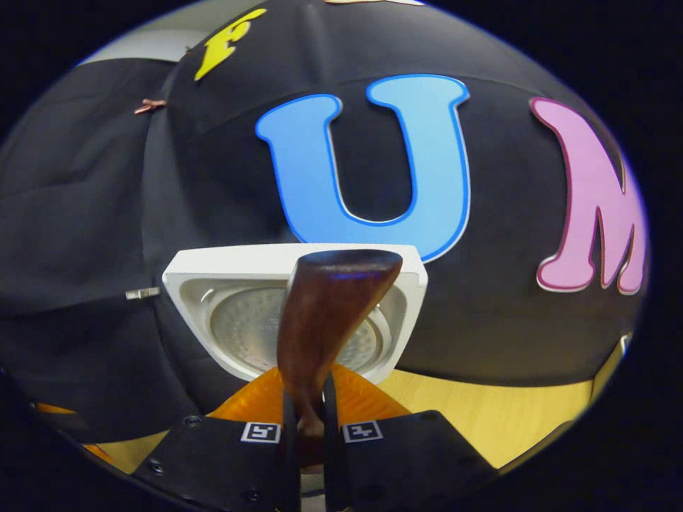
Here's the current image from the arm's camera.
measured distance the lid located at [233, 284] to the spoon handle located at [332, 306] ... 10.8cm
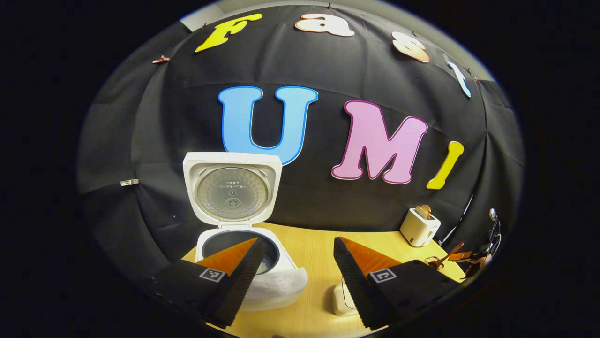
measured distance pixel [235, 226] to the rice cooker located at [263, 275] ... 21.7cm
